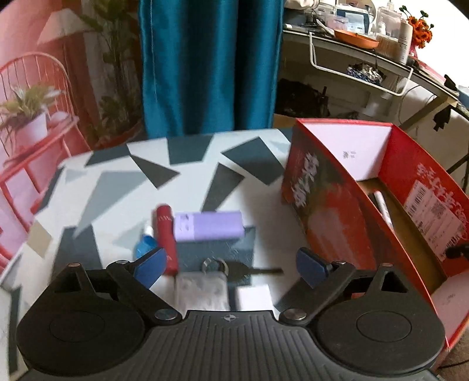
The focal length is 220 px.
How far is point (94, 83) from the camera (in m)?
0.682
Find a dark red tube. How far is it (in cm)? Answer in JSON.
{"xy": [165, 237], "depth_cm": 24.8}
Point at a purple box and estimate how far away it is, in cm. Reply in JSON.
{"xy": [209, 226], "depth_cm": 26.2}
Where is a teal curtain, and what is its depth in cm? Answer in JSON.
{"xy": [205, 64], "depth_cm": 36.0}
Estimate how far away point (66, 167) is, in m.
0.376
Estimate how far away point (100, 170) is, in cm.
36.7
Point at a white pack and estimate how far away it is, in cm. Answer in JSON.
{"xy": [201, 291], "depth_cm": 20.4}
